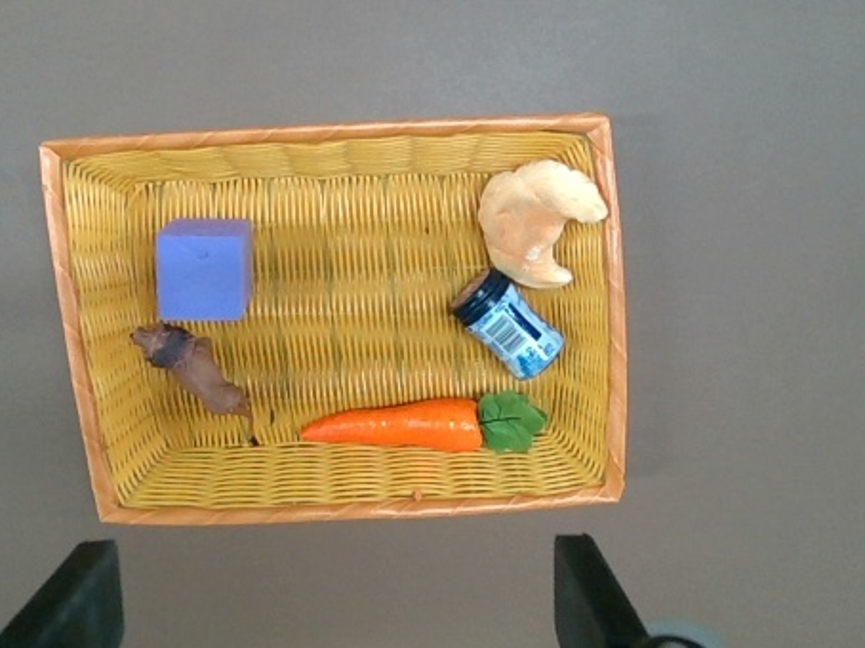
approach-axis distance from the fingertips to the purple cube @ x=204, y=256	0.354 metres
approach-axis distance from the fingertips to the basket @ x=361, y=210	0.415 metres
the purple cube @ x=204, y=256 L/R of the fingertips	left
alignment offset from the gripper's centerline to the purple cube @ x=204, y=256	0.113 metres left; 0.035 metres up
